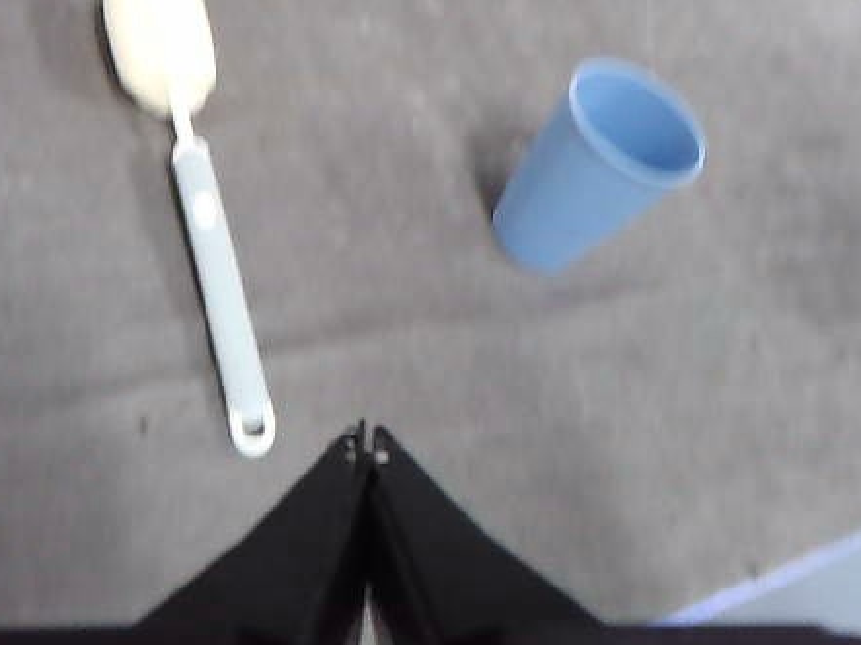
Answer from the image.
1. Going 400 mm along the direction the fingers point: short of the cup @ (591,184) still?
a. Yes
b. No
b
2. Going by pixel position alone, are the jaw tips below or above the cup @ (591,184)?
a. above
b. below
b
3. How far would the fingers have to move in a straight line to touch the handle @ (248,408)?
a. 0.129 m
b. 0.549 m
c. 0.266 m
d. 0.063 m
c
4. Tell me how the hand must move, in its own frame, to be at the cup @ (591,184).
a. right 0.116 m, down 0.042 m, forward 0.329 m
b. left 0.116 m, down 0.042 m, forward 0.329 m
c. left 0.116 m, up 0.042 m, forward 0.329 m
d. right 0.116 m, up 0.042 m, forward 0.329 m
a
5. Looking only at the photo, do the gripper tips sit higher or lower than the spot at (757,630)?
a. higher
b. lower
a
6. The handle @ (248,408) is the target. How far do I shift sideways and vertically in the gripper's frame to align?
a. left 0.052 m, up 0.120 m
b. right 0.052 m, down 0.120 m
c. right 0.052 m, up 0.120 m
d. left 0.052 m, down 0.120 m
d
